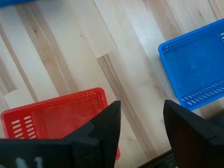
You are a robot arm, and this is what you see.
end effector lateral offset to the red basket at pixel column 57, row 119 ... Left: 14.2 cm
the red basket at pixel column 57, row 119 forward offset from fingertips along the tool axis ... 15.3 cm
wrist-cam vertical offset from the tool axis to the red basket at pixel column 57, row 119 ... Down: 11.5 cm
